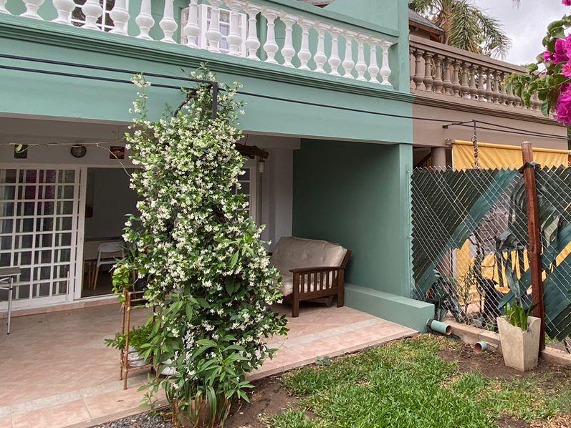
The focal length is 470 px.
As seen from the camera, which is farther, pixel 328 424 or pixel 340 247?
pixel 340 247

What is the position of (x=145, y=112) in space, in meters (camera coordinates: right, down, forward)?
(-1.16, -0.91, 4.39)

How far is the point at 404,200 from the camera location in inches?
244

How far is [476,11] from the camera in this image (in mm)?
12853

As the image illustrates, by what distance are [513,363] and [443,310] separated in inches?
61.1

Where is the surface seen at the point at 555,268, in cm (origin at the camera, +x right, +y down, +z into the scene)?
(268, 55, 431)

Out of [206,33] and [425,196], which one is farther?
[425,196]

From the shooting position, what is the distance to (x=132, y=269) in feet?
14.5

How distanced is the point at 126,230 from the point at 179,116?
1000 mm

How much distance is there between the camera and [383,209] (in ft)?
21.2

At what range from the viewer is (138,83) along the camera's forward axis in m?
4.25

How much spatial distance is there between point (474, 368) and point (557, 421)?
1.20m

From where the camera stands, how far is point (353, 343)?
5.48m

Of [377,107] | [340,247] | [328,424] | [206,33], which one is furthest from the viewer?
[340,247]

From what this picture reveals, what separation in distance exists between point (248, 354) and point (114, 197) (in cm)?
1074

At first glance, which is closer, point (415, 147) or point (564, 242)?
point (564, 242)

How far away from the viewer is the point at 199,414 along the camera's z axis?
13.3 ft

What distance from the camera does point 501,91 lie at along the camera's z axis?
25.2ft

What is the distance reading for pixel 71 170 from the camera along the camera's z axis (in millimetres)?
8212

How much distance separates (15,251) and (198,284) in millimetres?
4945

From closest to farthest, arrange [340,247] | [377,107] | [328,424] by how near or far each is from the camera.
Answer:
[328,424], [377,107], [340,247]

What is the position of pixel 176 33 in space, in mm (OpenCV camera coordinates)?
(-1126, -1978, 5280)

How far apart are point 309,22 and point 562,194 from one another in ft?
11.6
